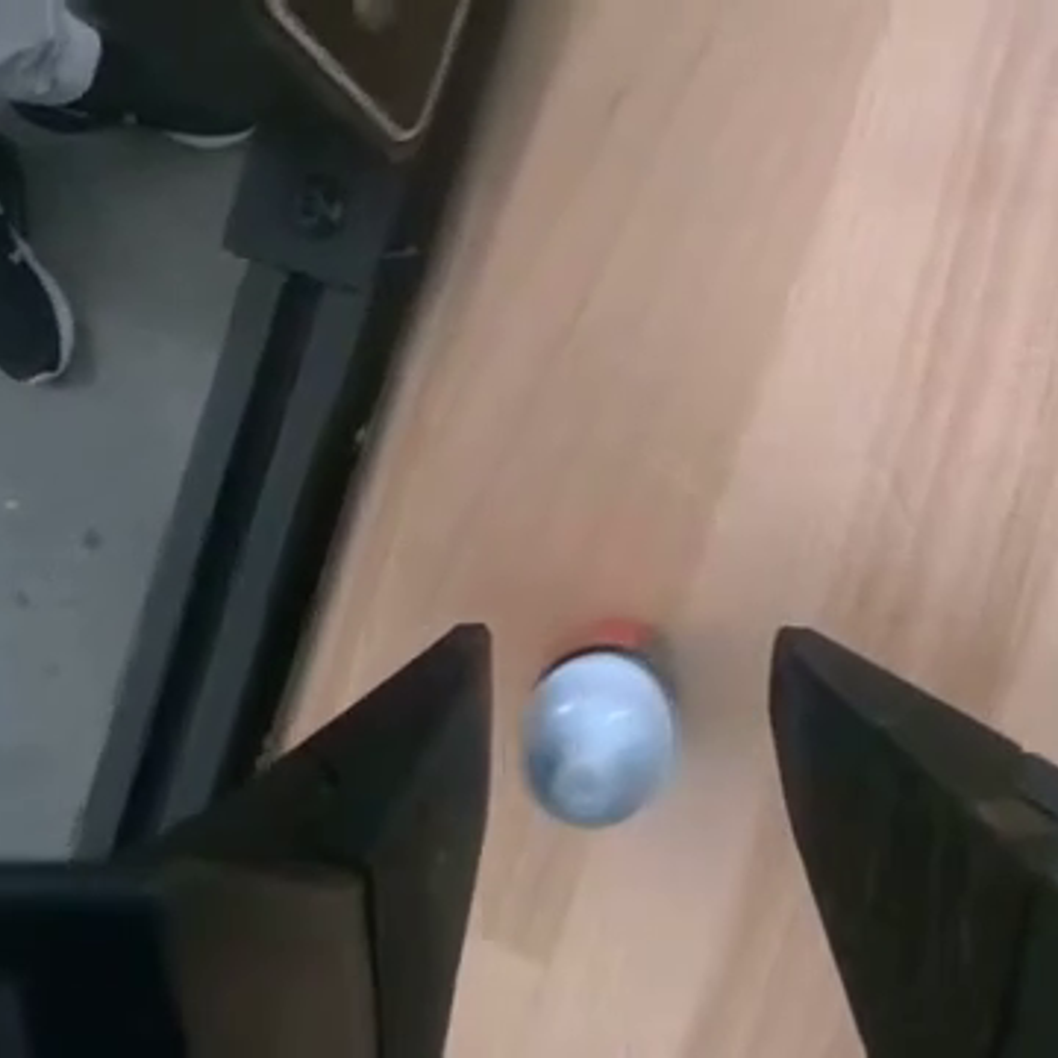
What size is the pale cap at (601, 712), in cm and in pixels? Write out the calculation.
Actual span ≈ 2.0 cm
Edge pixels: (601, 650), (601, 827)
Span in the image = 827 - 650 = 177 px
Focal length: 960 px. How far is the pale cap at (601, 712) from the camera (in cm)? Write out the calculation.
Distance from the camera = focal length * actual span / span in the image = 960 * 2.0 / 177 = 10.8 cm
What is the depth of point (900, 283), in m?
0.129
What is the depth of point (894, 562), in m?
0.131
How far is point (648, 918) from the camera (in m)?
0.139
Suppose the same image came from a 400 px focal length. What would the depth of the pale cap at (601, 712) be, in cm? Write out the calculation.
Distance from the camera = focal length * actual span / span in the image = 400 * 2.0 / 177 = 4.5 cm
